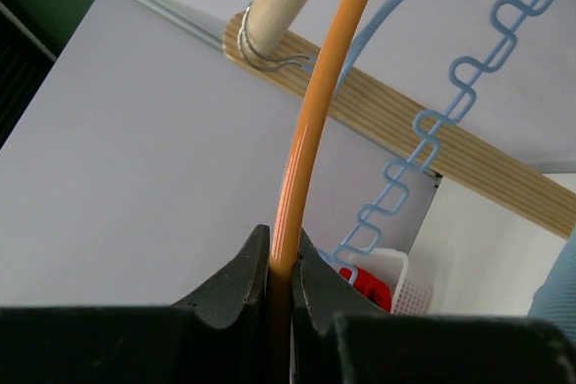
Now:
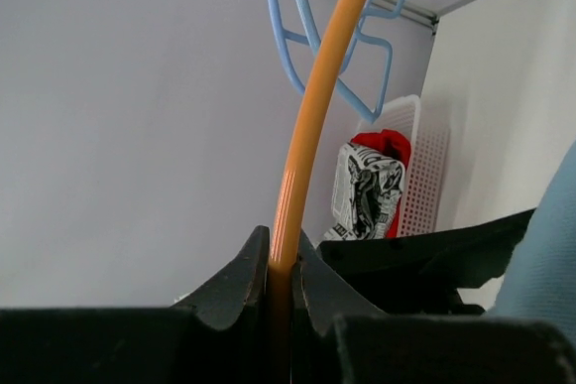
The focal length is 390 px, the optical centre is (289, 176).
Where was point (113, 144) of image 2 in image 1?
[120, 230]
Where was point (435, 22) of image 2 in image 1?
[439, 176]
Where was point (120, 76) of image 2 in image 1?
[143, 170]
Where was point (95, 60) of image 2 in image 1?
[125, 152]
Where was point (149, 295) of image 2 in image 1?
hidden
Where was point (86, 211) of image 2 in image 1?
[77, 287]
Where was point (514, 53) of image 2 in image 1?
[499, 240]
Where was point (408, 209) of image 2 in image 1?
hidden
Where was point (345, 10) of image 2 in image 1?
moved
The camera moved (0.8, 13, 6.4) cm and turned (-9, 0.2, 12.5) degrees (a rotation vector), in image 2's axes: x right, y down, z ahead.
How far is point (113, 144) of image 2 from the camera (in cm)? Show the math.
In image 1: (120, 230)
Lens distortion: small
Without the rotation = (120, 230) rotated by (9, -0.2, -12.5) degrees = (130, 204)
Shift in y = 204 - 144 = 60 px
Pixels from centre = 204 - 176 = 28 px
Depth = (focal length × move down - pixels from centre × move ahead) / shift = (390 × 13 - 28 × 6.4) / 60 = (5070 - 179.2) / 60 = 4890.8 / 60 = 81.5 cm
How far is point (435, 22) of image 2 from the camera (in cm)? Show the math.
In image 1: (439, 176)
Lens distortion: small
Without the rotation = (439, 176) rotated by (9, -0.2, -12.5) degrees = (430, 82)
Shift in y = 82 - 22 = 60 px
Pixels from centre = 82 - 176 = -94 px
Depth = (focal length × move down - pixels from centre × move ahead) / shift = (390 × 13 - (-94) × 6.4) / 60 = (5070 - (-601.6)) / 60 = 5671.6 / 60 = 94.5 cm
